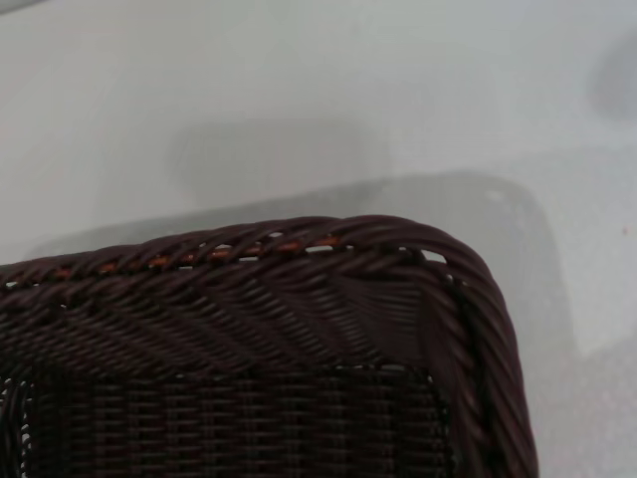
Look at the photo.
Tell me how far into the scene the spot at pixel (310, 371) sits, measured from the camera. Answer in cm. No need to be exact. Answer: 29 cm.
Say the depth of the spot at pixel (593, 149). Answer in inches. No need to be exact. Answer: 11 in.
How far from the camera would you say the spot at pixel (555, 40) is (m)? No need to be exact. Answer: 0.29 m.
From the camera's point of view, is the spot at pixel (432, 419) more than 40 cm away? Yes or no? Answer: No.
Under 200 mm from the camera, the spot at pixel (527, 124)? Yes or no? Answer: No.
